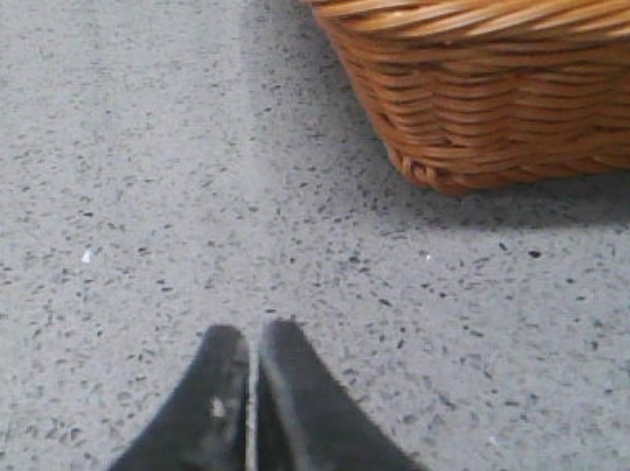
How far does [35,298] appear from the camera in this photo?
19.4 centimetres

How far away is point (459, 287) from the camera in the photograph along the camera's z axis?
0.200m

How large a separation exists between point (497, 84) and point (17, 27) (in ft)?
0.709

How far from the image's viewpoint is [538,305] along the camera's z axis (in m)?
0.196

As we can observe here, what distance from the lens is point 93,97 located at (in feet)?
0.901

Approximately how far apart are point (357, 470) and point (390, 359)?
0.106 metres

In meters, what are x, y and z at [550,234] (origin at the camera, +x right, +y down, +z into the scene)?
(0.060, 0.000, 0.216)

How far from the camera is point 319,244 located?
0.695 ft

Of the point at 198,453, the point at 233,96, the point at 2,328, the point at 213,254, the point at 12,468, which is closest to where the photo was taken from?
the point at 198,453

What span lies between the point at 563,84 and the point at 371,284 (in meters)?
0.064

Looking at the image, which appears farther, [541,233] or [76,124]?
[76,124]

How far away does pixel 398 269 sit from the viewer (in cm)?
20.5

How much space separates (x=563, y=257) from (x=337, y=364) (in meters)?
0.068

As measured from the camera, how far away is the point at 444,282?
0.660ft

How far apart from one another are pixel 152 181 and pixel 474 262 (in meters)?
0.094

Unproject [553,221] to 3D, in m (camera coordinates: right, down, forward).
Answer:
(0.062, -0.004, 0.220)

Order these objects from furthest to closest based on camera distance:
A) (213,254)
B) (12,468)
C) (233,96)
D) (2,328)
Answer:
(233,96) → (213,254) → (2,328) → (12,468)

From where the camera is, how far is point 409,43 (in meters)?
0.177

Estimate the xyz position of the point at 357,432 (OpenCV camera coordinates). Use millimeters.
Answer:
(4, 19, 83)

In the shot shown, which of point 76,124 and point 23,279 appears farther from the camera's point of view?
point 76,124

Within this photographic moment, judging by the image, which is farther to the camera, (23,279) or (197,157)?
(197,157)

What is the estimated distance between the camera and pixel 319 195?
0.230 metres

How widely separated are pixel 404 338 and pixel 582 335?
39mm
